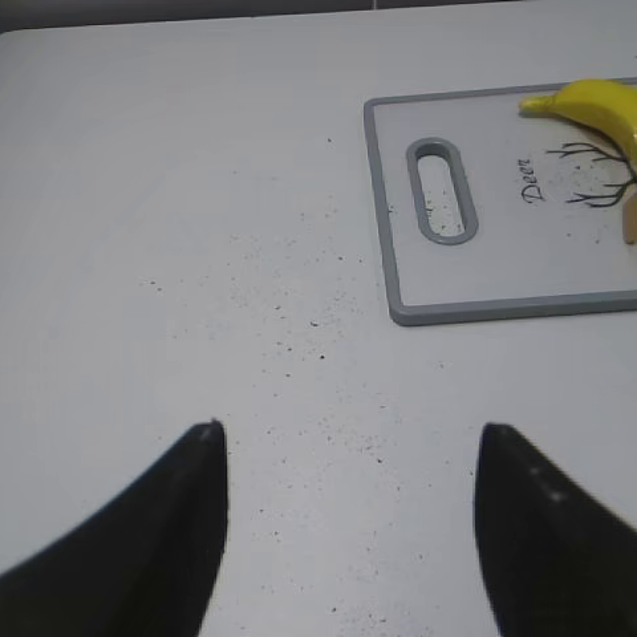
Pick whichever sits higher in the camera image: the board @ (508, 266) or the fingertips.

The board @ (508, 266).

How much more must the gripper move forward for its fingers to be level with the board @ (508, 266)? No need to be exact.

Roughly 30 cm.

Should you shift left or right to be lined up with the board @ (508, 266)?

Right.

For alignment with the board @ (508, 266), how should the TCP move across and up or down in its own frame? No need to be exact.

Right by 11 cm / down by 6 cm.

